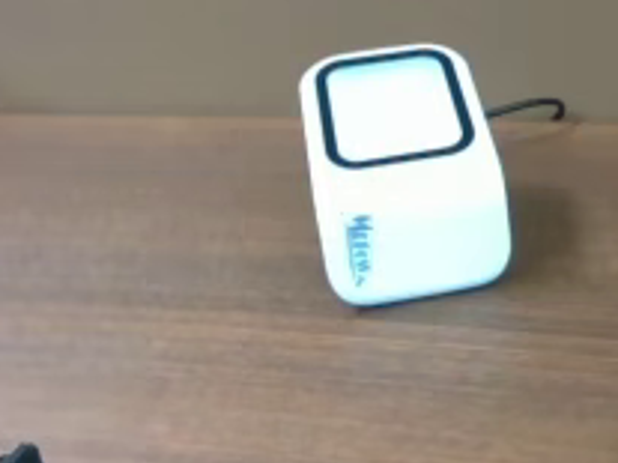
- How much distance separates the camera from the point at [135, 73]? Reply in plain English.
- The point at [135, 73] has a depth from the camera of 73.3 centimetres.
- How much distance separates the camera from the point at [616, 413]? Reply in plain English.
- The point at [616, 413] has a depth from the camera of 37.3 centimetres.
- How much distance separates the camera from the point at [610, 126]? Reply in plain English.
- The point at [610, 126] has a depth from the camera of 59.9 centimetres.
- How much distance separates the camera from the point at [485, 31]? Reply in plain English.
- The point at [485, 31] has a depth from the camera of 61.2 centimetres.
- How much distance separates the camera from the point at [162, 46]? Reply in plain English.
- The point at [162, 46] has a depth from the camera of 71.3 centimetres.
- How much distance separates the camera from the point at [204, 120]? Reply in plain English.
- The point at [204, 120] has a depth from the camera of 71.6 centimetres.
